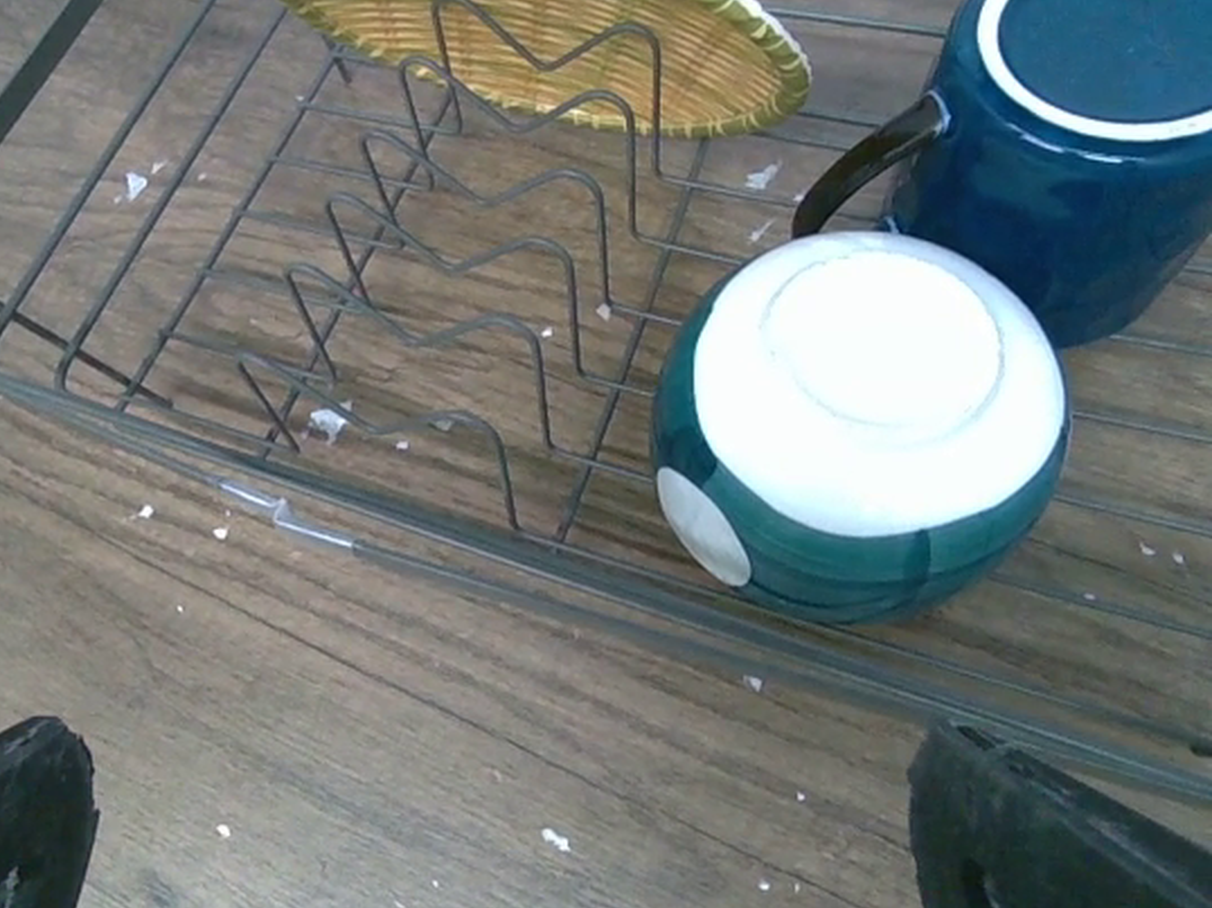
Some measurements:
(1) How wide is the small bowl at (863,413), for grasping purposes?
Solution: 10.4 cm.
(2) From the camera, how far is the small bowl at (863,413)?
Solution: 21.4 cm.
